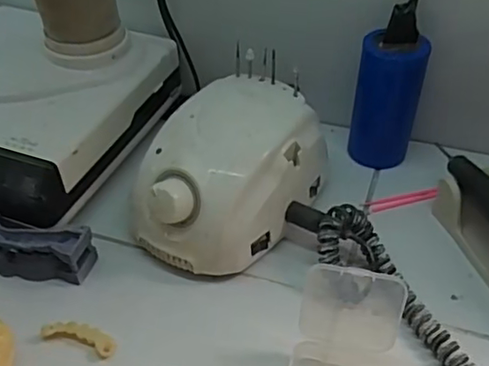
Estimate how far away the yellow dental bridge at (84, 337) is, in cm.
36.6
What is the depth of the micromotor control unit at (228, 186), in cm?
41.7
